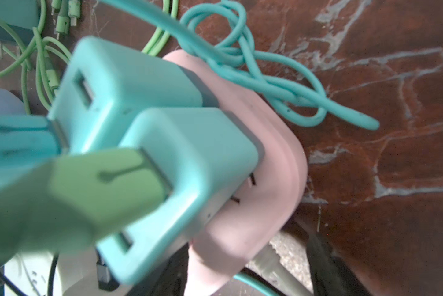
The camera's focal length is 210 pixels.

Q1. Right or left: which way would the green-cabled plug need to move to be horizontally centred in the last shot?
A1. Right

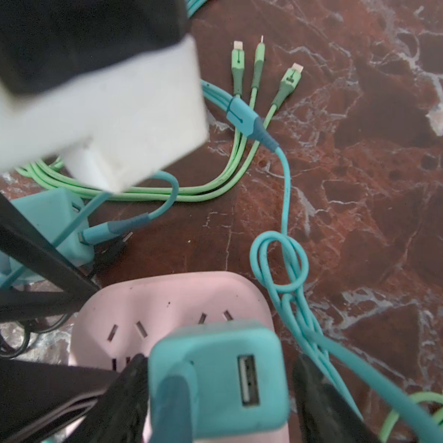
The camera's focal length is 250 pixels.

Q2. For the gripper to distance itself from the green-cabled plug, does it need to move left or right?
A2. Left

